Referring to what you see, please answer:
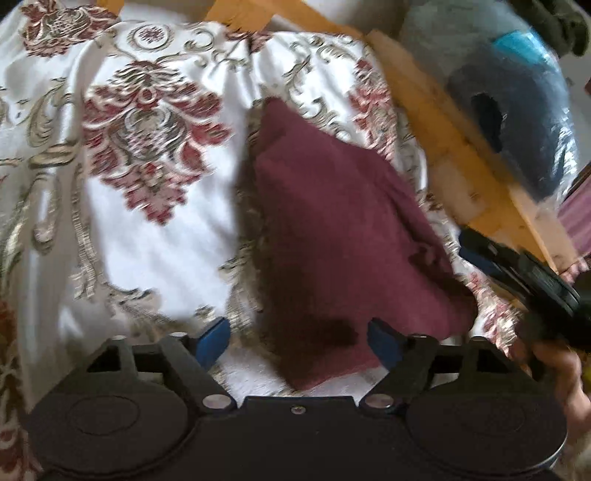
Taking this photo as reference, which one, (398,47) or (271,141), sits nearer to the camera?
(271,141)

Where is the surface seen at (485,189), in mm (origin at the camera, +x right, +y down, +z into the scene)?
(364, -130, 444)

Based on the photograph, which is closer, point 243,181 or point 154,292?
point 154,292

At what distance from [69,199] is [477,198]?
1.975 ft

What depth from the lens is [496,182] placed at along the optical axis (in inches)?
16.66

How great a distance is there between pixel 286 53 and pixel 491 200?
0.453m

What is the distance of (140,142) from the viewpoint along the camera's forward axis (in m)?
0.181

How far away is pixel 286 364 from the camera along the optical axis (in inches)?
7.00

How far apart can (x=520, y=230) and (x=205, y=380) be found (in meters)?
0.576

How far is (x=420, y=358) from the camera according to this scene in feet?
0.270

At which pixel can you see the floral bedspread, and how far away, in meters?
[155,229], 0.173 meters

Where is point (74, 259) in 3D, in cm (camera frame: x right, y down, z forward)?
(-12.1, 0.1, 11.4)

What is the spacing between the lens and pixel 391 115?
17.89 inches

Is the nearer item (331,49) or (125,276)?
(125,276)

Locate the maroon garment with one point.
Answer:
(332, 237)

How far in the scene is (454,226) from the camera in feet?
1.593

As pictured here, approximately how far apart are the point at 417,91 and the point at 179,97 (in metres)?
0.495

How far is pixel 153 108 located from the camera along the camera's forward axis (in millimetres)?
190

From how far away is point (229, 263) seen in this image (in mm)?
202
